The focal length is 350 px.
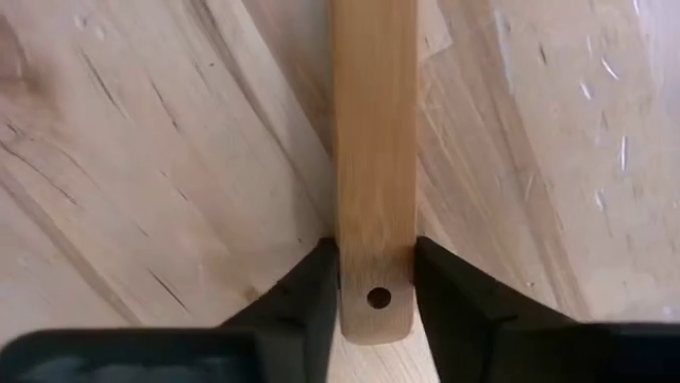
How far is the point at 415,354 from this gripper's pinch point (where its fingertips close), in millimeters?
37

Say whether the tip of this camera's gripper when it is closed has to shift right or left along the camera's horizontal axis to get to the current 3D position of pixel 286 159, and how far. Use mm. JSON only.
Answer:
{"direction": "left", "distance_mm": 25}

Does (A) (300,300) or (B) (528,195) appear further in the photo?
(B) (528,195)

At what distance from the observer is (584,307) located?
3.99 inches

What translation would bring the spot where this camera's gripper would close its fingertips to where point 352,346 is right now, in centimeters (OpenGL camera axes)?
(-0.9, -3.1, 0.0)

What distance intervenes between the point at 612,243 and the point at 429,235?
51 mm

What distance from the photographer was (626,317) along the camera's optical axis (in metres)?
0.103

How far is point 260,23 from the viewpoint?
0.074 metres

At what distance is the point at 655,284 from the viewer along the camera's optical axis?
0.099 meters

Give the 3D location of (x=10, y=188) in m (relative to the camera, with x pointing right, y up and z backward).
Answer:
(-0.087, 0.001, -0.087)

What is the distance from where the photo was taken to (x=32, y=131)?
8.2cm

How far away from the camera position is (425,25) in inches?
2.95

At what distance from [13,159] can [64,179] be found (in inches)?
0.48

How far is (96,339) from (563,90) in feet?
0.316

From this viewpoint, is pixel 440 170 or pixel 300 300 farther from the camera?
pixel 440 170

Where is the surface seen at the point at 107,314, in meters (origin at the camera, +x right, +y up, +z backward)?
(-0.072, -0.037, -0.102)

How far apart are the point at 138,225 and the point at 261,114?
0.046 meters

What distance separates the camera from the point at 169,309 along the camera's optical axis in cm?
10.1

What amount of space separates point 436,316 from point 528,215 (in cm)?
3.7

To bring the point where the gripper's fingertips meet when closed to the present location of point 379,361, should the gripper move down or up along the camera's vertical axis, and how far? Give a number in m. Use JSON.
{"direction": "down", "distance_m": 0.037}

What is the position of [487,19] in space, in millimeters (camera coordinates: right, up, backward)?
(31, 37, -74)

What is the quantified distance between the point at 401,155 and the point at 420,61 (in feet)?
0.074

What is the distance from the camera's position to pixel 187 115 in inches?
3.18

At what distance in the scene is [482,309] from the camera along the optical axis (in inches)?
2.48
